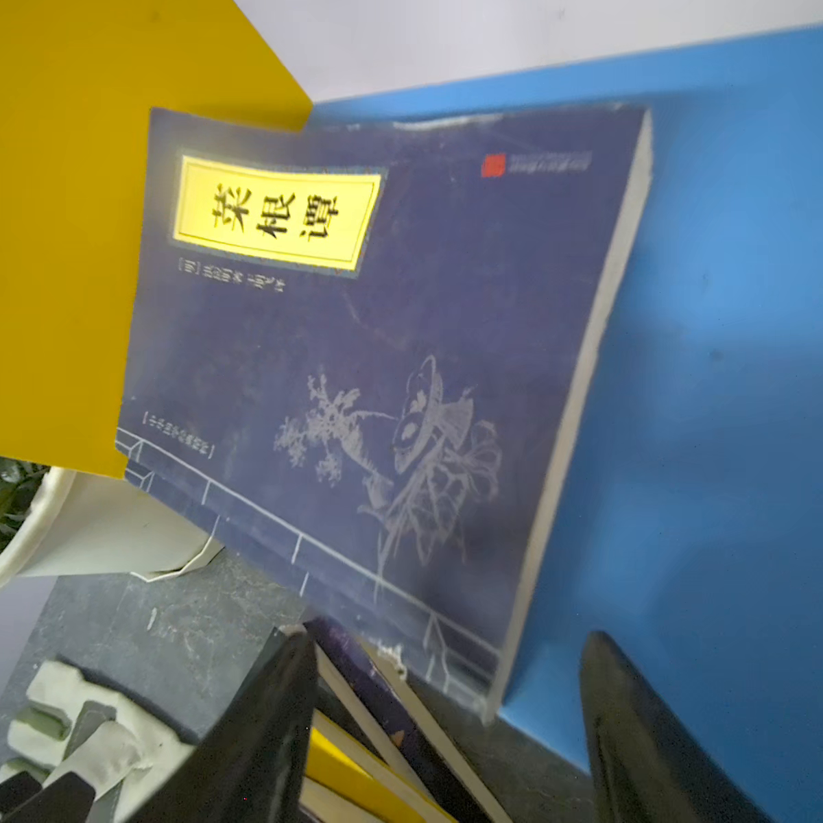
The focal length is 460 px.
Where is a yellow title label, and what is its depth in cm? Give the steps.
Position in the image: (276, 215)
Endpoints: (271, 259), (281, 172)
Size in pixels = sqrt((281 - 271)^2 + (259 - 172)^2) = 88 px
True size ≈ 3.0 cm
Depth = focal length * true size / size in pixels = 460 * 3.0 / 88 = 15.7 cm
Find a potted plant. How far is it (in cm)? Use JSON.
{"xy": [7, 516], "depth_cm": 26.1}
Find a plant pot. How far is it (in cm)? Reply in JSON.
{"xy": [98, 527], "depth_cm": 29.2}
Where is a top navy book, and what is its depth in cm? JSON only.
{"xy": [381, 276], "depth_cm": 14.4}
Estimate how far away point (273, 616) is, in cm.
33.6
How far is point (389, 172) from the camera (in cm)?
14.7
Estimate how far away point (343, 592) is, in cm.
13.2
